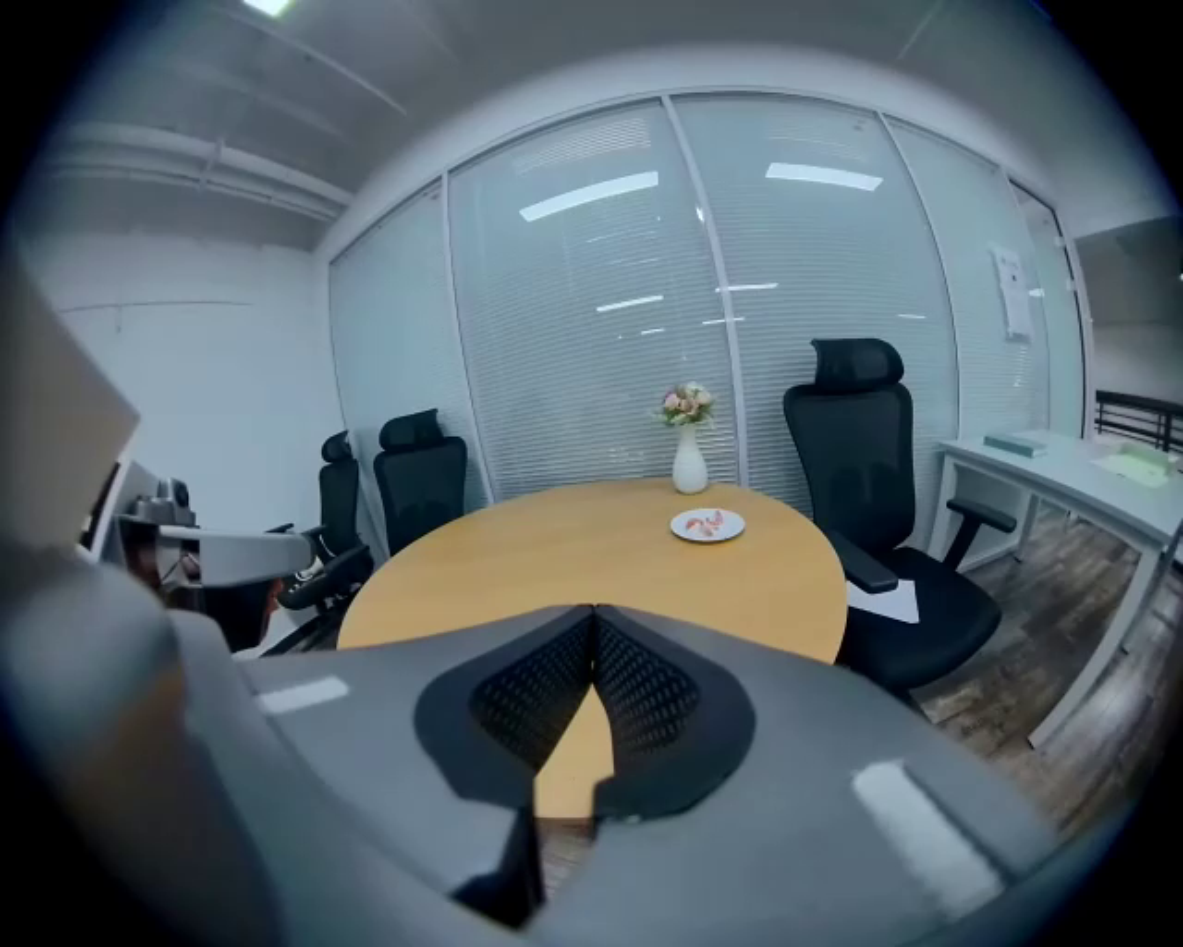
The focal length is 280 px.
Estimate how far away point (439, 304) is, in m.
1.084
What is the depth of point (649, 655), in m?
0.069
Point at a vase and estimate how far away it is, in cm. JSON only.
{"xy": [688, 461], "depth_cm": 76.3}
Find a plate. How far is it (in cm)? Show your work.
Pixel: (708, 524)
Edges: (671, 525), (743, 525)
Span in the image = 743 - 671 = 72 px
Actual span ≈ 15.0 cm
Distance = focal length × actual span / span in the image = 280 × 15.0 / 72 = 58.3 cm
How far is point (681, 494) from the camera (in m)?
0.790
